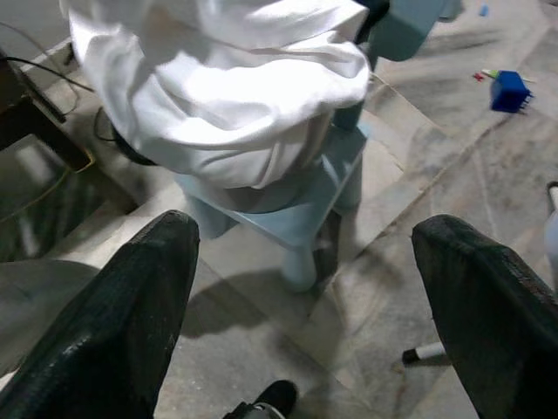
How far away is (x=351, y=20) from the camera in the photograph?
12.39 inches

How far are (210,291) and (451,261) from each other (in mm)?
805

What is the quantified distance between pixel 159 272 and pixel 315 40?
11.18 inches

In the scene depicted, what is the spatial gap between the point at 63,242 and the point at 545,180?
49.48 inches

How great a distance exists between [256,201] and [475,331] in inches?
19.88

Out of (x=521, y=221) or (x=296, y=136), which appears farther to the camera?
(x=521, y=221)

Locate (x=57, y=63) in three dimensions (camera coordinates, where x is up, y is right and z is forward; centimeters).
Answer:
(45.0, -68.6, 110.3)

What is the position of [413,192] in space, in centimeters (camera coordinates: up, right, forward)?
(3.9, 35.3, 92.1)

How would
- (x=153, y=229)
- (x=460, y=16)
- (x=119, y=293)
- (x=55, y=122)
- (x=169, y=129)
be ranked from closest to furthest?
(x=119, y=293) → (x=153, y=229) → (x=169, y=129) → (x=55, y=122) → (x=460, y=16)

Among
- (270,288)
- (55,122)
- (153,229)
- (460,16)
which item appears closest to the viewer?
(153,229)

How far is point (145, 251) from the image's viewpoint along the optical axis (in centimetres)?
7.2

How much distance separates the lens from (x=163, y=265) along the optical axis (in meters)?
0.07

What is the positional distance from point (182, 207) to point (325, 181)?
443mm

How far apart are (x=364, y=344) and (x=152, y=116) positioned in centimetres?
68.7

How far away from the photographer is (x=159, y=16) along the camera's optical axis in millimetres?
294

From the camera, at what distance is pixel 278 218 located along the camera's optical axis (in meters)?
0.61

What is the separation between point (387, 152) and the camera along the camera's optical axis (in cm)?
96.8

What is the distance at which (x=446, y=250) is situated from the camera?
0.272ft

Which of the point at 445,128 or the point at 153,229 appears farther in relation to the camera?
the point at 445,128

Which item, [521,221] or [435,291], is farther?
[521,221]

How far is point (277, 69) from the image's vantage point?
29.5cm

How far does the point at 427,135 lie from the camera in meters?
0.98

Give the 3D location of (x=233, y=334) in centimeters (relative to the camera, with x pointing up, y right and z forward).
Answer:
(-28.6, -10.1, 79.9)
